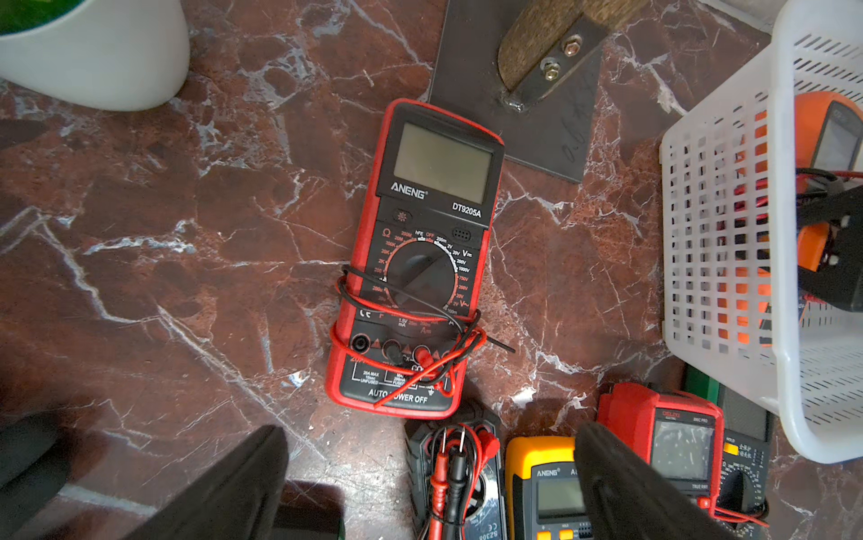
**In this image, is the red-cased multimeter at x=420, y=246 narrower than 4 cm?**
nope

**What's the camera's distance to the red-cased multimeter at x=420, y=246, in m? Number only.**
0.191

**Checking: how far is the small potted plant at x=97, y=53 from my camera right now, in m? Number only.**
0.126

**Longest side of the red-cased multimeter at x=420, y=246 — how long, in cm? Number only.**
18.5

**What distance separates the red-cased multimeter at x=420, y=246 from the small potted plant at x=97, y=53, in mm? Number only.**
164

